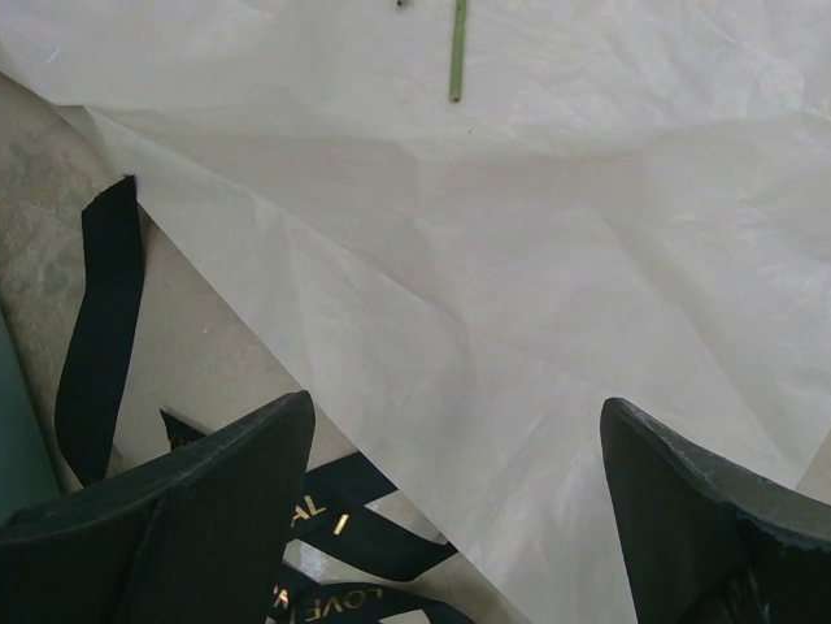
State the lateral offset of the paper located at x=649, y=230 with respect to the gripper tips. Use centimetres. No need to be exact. 8 to the right
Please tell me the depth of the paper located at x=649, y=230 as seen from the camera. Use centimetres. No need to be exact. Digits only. 26
